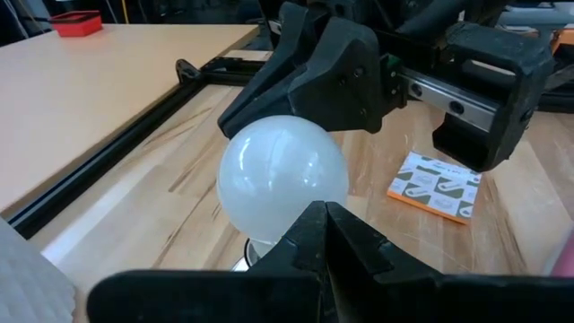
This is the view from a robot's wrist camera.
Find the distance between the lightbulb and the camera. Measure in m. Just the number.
0.121

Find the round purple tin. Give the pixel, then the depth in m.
Round purple tin not visible.

